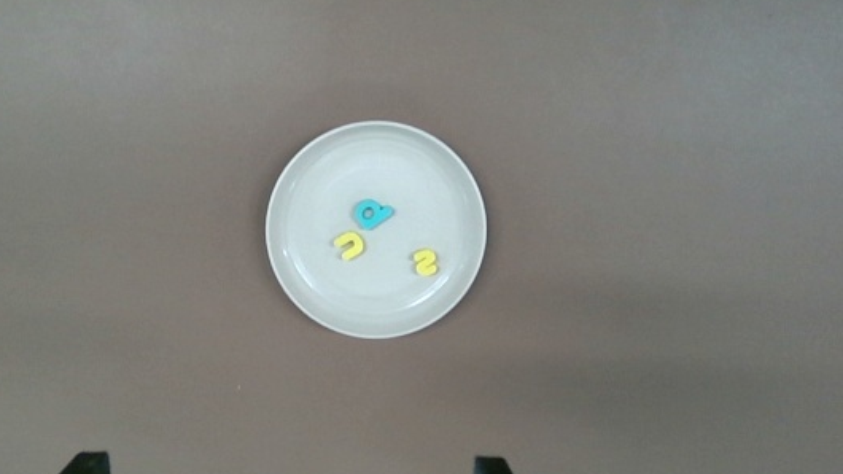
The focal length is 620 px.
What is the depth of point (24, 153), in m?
0.587
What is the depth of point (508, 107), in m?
0.549
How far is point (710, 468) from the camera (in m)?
0.601
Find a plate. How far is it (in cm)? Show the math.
Pixel: (377, 183)
Opposite edges: (266, 229), (485, 229)
Apparent size = 485 - 266 = 219 px
Real size: about 19.7 cm
Distance = focal length * real size / apparent size = 620 * 19.7 / 219 = 55.8 cm
